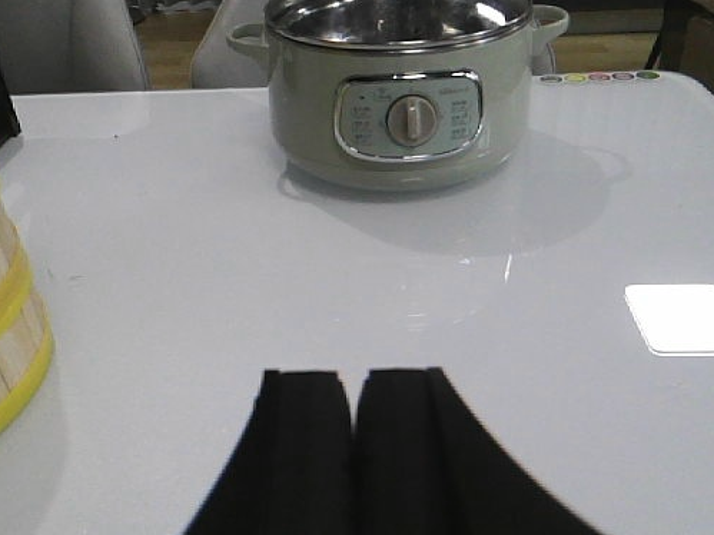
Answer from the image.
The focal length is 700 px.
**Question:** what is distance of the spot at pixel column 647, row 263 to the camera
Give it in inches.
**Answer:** 20.6

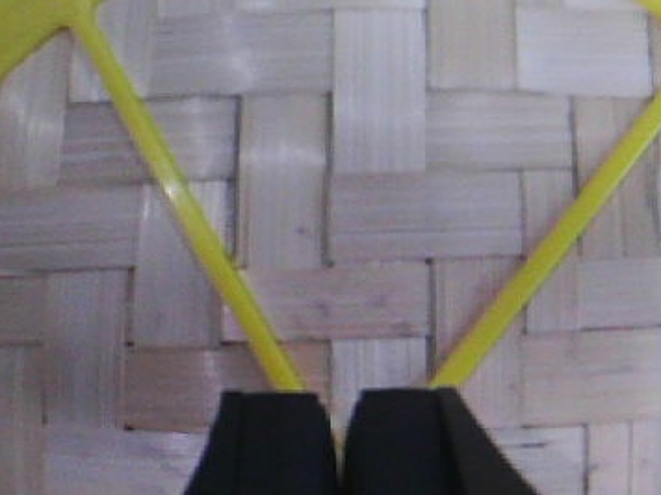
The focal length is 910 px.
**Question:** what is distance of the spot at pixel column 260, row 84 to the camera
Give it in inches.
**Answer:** 6.4

